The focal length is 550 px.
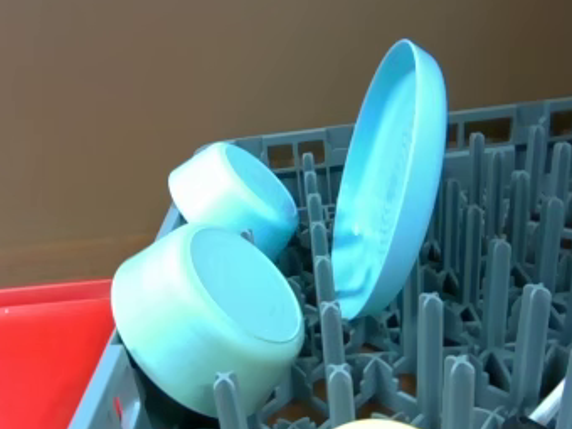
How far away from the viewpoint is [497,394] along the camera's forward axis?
32.7 centimetres

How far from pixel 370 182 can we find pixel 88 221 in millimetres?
356

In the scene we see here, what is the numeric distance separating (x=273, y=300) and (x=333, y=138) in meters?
0.299

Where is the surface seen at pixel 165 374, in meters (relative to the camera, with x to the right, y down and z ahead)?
(-0.061, 0.081, 0.270)

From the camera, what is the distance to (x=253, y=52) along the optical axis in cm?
55.9

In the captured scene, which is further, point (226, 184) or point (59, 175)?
point (59, 175)

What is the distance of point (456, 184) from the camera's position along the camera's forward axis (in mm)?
489

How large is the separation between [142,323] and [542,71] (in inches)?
19.43

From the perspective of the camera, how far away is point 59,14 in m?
0.537

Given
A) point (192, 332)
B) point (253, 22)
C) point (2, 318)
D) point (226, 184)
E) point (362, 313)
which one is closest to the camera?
point (192, 332)

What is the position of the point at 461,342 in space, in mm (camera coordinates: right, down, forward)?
(119, 88, 381)

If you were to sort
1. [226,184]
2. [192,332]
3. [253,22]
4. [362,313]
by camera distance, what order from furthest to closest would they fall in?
1. [253,22]
2. [226,184]
3. [362,313]
4. [192,332]

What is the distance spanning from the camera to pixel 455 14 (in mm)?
556

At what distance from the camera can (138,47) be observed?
55.3cm

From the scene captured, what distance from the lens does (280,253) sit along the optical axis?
0.453 meters

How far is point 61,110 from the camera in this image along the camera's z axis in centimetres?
57.5

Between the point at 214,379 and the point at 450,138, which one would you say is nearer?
the point at 214,379

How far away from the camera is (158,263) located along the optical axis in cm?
28.7

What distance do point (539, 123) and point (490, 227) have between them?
0.486 feet

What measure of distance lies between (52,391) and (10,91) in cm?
34.1

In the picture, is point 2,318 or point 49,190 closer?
point 2,318

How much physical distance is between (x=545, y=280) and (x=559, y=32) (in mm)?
283

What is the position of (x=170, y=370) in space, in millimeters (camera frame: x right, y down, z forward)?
(-59, 79, 269)
